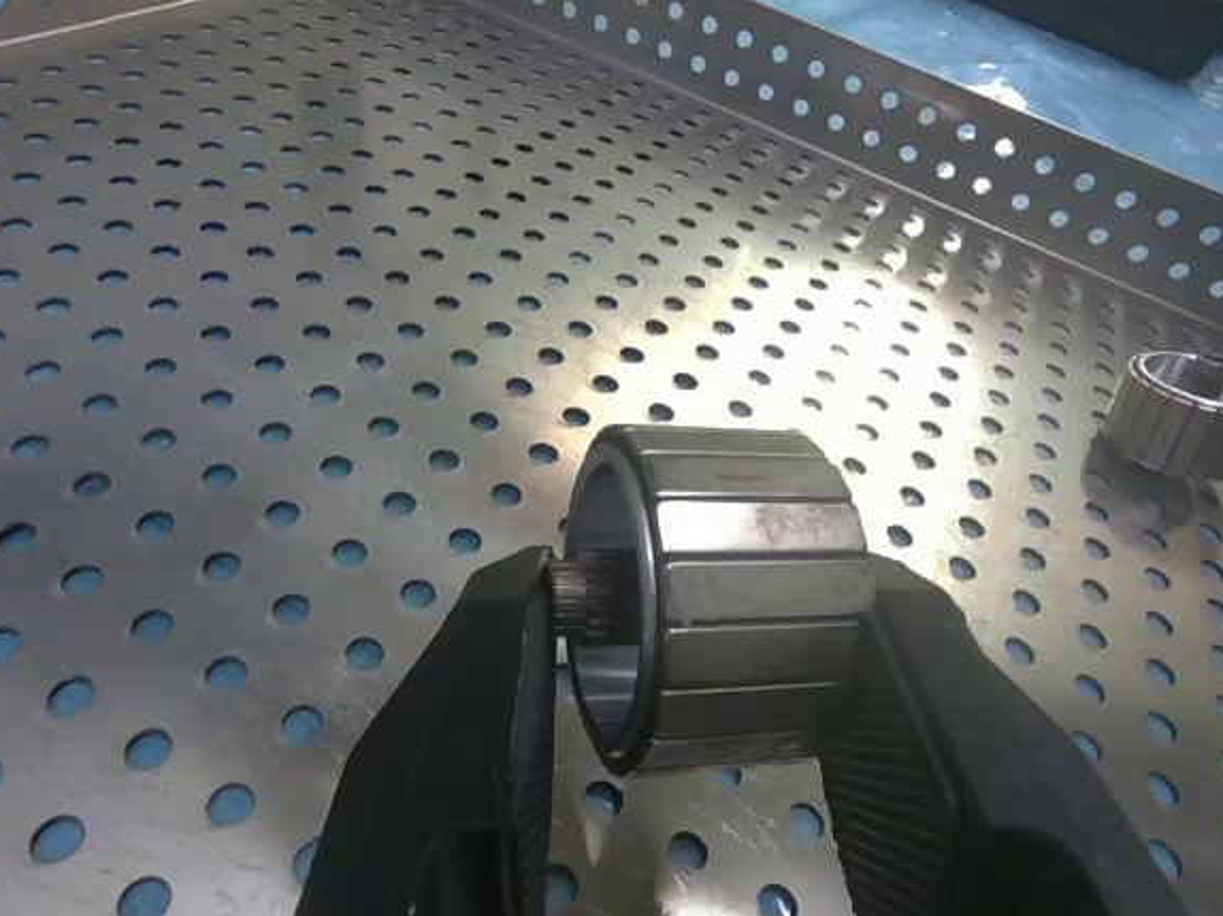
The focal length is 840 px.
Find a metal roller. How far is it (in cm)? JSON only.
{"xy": [710, 582], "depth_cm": 7.5}
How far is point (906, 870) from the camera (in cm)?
6.5
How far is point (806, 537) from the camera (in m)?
0.079
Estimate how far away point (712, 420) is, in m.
0.200
